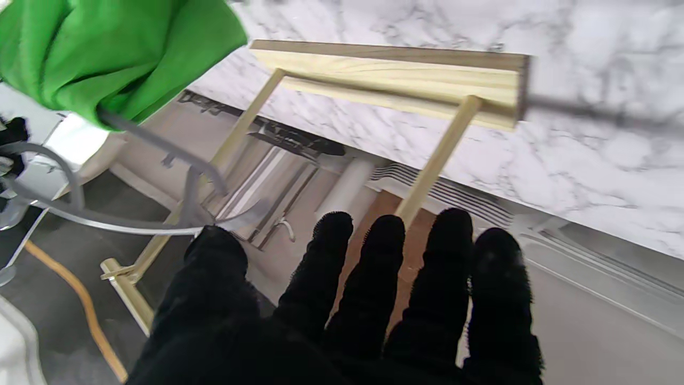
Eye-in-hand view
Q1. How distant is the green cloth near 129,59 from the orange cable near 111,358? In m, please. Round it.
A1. Roughly 0.68 m.

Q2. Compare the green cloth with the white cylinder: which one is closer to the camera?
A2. The green cloth is in front.

